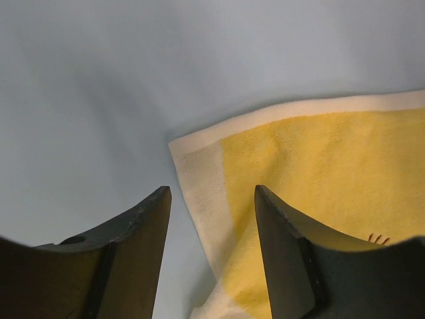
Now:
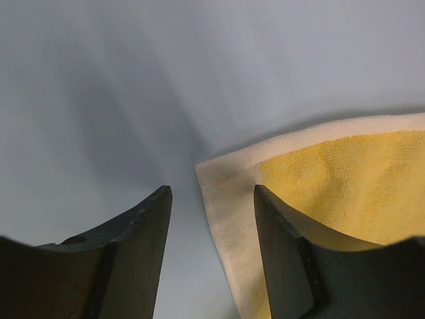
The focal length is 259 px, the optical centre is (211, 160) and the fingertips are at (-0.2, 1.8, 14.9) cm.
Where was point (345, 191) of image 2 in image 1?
[289, 160]
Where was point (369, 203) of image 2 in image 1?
[314, 173]
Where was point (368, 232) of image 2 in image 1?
[317, 198]
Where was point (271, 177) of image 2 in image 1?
[229, 151]
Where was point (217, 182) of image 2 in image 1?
[186, 155]
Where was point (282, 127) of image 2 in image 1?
[235, 110]
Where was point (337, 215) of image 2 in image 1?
[285, 181]
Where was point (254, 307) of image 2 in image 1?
[223, 263]
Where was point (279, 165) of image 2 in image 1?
[236, 141]
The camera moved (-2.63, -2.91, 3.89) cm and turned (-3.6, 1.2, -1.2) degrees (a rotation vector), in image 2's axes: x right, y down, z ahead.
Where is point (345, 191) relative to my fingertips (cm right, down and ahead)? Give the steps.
In image 1: (289, 160)
Lens distortion: small
Without the rotation = (289, 160) rotated by (3.6, -1.2, 1.2) degrees = (283, 145)
Shift in x = 283 - 345 = -62 px
Pixels from centre = 283 - 211 = 72 px
Depth = (focal length * move right - pixels from centre * move ahead) / shift = (259 * (-2.63) - 72 * 3.89) / (-62) = (-681.17 - 280.08) / (-62) = -961.25 / (-62) = 15.5 cm
Right of the camera = (x - centre x) * depth / focal length = (345 - 211) * 15.5 / 259 = 8.0 cm
Down from the camera = (y - centre y) * depth / focal length = (191 - 160) * 15.5 / 259 = 1.9 cm
From the fingertips = (right, down, depth) - fingertips = (8.0, 1.9, 15.5) - (-0.2, 1.8, 14.9) = (8.2, 0.1, 0.6) cm
Between the fingers? no
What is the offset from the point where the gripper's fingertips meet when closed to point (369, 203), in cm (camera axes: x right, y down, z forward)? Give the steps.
In image 1: (314, 173)
Lens distortion: small
Without the rotation = (314, 173) rotated by (3.6, -1.2, 1.2) degrees = (308, 159)
Shift in x = 308 - 369 = -61 px
Pixels from centre = 308 - 211 = 97 px
Depth = (focal length * move right - pixels from centre * move ahead) / shift = (259 * (-2.63) - 97 * 3.89) / (-61) = (-681.17 - 377.33) / (-61) = -1058.5 / (-61) = 17.4 cm
Right of the camera ≈ 10.8 cm
Down from the camera ≈ 3.0 cm
From the fingertips = (right, down, depth) - fingertips = (10.8, 3.0, 17.4) - (-0.2, 1.8, 14.9) = (11.0, 1.2, 2.5) cm
Between the fingers? no
